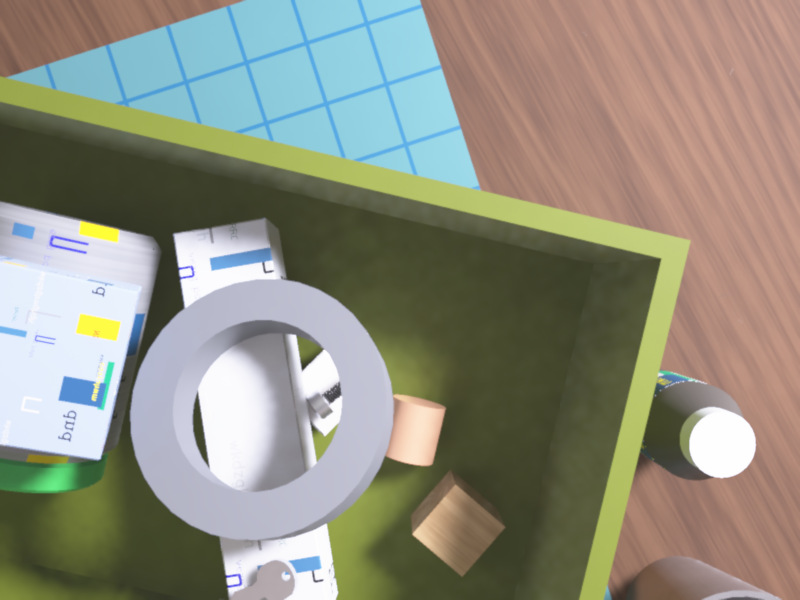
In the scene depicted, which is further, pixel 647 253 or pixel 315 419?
pixel 315 419

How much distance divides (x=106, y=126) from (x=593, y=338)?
258mm

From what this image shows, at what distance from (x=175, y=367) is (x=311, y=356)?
11.0cm

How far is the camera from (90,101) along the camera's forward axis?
34.7 cm

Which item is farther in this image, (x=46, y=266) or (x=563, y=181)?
(x=563, y=181)

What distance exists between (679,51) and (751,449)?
232 millimetres

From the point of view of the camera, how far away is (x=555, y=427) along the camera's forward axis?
0.469 meters

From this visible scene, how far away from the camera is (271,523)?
0.345 m

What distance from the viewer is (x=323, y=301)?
14.61 inches

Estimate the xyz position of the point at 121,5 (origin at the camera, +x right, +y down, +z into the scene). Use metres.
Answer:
(-0.158, -0.167, 0.468)

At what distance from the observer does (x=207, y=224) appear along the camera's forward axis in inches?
18.33

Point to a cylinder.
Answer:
[415,430]

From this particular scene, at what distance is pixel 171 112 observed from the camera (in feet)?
1.532

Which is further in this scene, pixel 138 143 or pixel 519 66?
pixel 519 66

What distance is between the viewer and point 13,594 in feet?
1.405

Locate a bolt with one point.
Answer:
(324,400)

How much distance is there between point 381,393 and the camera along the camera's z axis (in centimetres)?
35.6

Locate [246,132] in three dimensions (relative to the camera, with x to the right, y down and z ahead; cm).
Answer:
(-8.7, -9.5, 46.8)

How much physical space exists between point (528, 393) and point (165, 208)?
0.758 ft
